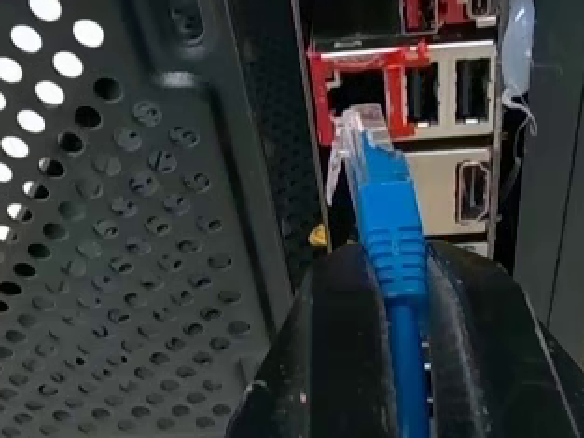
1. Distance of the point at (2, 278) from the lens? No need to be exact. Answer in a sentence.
It's roughly 16cm from the lens.
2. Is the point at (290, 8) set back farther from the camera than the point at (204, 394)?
nope
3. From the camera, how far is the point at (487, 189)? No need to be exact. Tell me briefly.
Estimated at 14cm.
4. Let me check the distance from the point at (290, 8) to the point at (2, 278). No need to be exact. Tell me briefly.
approx 8cm
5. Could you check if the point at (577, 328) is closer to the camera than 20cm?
yep
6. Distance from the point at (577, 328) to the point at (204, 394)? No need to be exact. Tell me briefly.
Straight line: 9cm.
